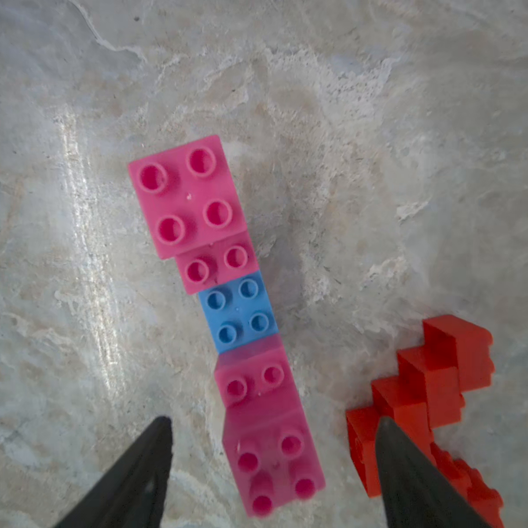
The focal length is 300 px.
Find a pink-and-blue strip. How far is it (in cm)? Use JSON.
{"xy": [237, 316], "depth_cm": 14.5}
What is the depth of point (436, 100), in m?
0.18
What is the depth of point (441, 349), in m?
0.18
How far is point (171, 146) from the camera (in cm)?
16.9
